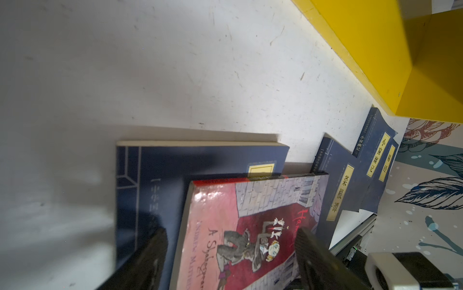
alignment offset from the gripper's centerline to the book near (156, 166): left by 3.9 cm; up by 3.7 cm
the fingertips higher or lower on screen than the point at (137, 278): higher
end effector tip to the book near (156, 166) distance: 5.5 cm
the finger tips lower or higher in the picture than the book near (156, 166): lower
